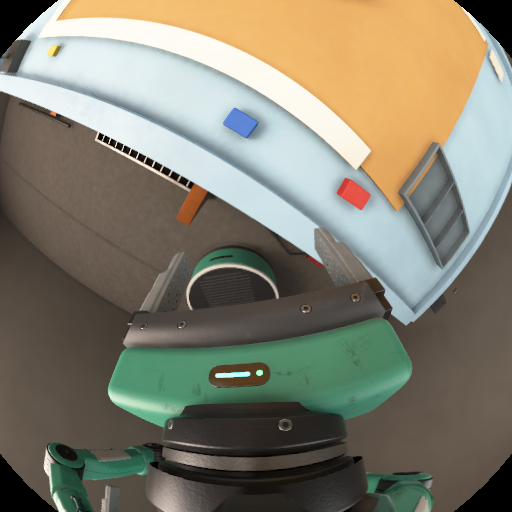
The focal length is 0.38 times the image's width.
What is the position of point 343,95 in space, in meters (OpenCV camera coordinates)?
(0.158, -0.290, 0.243)

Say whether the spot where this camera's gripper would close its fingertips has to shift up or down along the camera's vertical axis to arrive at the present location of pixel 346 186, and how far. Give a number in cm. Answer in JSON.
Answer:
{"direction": "up", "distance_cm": 12.6}

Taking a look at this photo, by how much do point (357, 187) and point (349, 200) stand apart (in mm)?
31

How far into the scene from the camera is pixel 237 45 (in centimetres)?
19.2

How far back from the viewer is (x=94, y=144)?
2.672 feet

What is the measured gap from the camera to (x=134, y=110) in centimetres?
24.7

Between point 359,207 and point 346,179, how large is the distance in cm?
6.2

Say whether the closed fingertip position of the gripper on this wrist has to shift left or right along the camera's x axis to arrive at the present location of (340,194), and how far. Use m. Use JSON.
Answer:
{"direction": "right", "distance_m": 0.167}

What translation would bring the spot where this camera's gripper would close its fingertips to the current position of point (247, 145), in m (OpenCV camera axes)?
(-0.010, -0.190, 0.142)

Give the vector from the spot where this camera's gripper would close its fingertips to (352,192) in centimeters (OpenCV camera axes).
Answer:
(19.0, -11.6, 16.3)

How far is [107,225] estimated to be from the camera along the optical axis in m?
1.124

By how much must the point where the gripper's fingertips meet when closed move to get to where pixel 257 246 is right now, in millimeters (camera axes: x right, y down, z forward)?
(15, -57, 1104)

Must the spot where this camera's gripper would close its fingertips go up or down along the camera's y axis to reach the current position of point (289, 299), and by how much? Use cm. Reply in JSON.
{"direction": "down", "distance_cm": 2.3}

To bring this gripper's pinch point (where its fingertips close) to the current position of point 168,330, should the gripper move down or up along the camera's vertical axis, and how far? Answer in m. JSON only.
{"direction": "down", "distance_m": 0.036}

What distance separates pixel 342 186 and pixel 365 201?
0.057 meters

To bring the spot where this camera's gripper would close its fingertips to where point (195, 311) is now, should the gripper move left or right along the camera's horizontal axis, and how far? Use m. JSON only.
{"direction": "left", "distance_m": 0.021}

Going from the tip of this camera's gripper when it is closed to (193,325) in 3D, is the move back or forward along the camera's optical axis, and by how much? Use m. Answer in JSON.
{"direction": "back", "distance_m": 0.092}

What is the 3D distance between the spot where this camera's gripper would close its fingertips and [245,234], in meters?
1.066

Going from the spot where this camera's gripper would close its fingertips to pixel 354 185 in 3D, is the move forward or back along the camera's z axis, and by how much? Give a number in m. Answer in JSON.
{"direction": "forward", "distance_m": 0.156}

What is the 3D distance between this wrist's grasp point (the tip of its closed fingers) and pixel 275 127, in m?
0.257
